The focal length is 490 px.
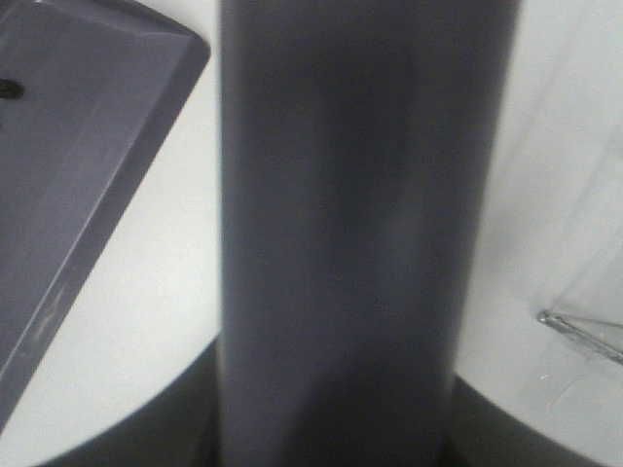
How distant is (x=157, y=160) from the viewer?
8.49 inches

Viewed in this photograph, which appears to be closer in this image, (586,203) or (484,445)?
(484,445)

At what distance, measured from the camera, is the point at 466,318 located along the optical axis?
0.22 metres

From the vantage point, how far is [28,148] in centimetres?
21.3

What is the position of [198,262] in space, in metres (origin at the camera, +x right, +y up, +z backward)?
(-0.050, -0.020, -0.216)

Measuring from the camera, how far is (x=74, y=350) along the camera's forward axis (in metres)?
0.21

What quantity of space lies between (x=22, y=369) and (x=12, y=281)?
0.123 feet

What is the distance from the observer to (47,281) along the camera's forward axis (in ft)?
0.69

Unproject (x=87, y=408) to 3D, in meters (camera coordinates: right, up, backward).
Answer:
(-0.097, -0.083, -0.212)

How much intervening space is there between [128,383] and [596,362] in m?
0.20

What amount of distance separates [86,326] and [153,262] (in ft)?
0.13

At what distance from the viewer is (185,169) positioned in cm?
21.6

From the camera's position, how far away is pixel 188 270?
8.48 inches

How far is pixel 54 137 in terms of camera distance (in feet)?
0.70

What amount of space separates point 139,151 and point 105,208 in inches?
1.14

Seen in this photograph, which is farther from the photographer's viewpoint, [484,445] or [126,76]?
[126,76]

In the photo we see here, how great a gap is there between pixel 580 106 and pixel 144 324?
0.22 meters

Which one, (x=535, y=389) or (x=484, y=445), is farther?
(x=535, y=389)

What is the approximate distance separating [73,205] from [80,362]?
0.07 metres

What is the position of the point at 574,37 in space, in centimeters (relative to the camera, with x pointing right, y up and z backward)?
(11.9, 8.1, -22.2)

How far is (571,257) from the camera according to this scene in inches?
8.60
